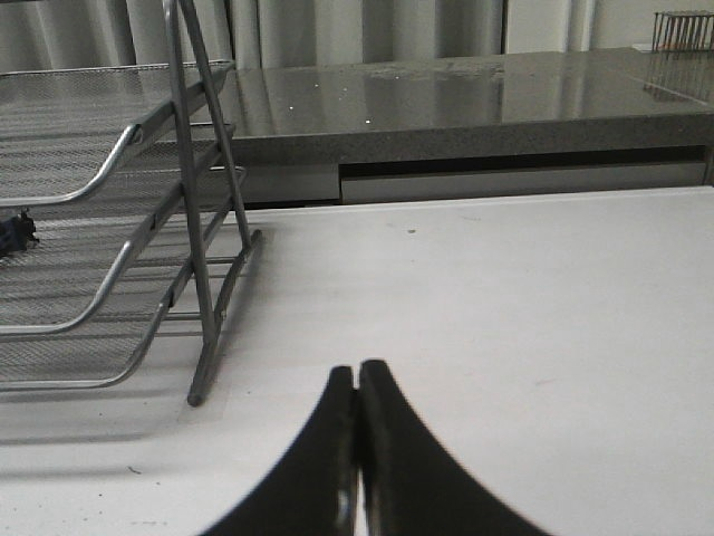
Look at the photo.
Prompt: Is pixel x=424, y=351 nearer the camera than pixel x=89, y=84 is? Reply YES or NO.
Response: YES

Prompt: Which one's nearer, pixel x=132, y=495 or pixel x=697, y=388?
Response: pixel x=132, y=495

Prompt: How far from the camera would you say pixel x=395, y=350 is? Use cm. A rough figure will do.
Response: 43 cm

Prompt: At what distance from the camera does pixel x=377, y=21 appear? Use cm. A rough figure will do.
Response: 127 cm

Prompt: Please tell me the depth of pixel x=181, y=94 as seen from the camera. Use cm. A rough figure will do.
Response: 38 cm

